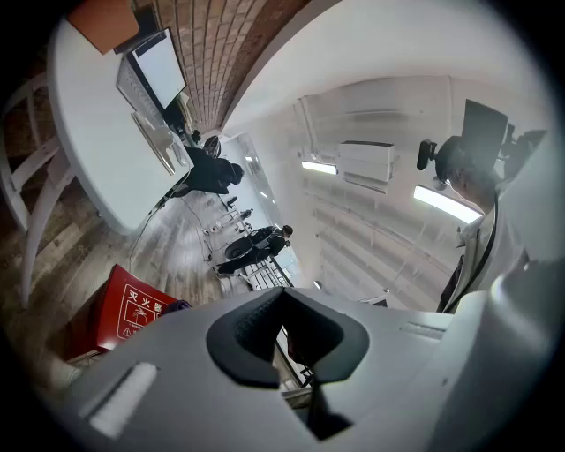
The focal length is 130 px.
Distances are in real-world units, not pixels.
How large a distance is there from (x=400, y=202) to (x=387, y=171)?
0.966m

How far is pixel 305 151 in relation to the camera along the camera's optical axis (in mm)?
3182

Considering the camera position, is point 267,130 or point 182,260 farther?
point 267,130

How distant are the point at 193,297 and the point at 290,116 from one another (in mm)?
4091

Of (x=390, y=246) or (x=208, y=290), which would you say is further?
(x=390, y=246)

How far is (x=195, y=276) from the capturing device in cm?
138.8

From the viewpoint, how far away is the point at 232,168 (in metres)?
1.116

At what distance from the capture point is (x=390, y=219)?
240.5 cm

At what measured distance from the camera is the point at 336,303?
3.01 inches

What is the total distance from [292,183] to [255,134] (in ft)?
6.121

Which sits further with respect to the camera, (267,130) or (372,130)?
(267,130)

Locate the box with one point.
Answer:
(128, 305)

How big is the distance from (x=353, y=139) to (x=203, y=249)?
330.8 centimetres

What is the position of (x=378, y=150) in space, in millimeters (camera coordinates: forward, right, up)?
(1478, 1347, 1025)

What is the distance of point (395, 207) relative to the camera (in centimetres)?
217.7

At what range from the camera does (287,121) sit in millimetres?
2999

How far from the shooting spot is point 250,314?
70mm

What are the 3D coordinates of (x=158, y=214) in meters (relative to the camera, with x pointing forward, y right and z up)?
(1.229, -1.437, 0.115)
